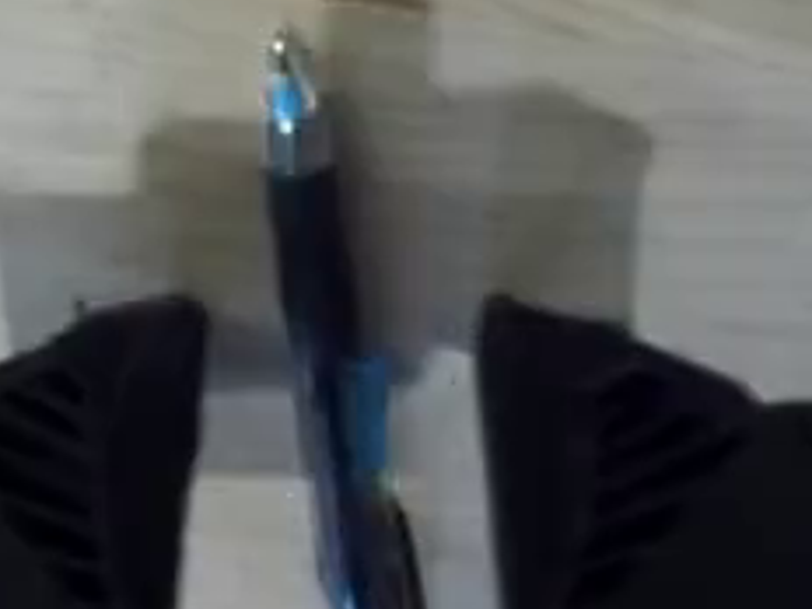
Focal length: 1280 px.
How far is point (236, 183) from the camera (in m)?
0.193
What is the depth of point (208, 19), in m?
0.180
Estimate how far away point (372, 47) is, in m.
0.182
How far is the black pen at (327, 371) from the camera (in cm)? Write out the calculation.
True span ~ 1.4 cm
Opposite edges: (295, 377), (381, 363)
Span in pixels = sqrt((381 - 295)**2 + (377 - 363)**2) = 87 px
Distance from the camera = focal length * true span / span in pixels = 1280 * 1.4 / 87 = 20.6 cm
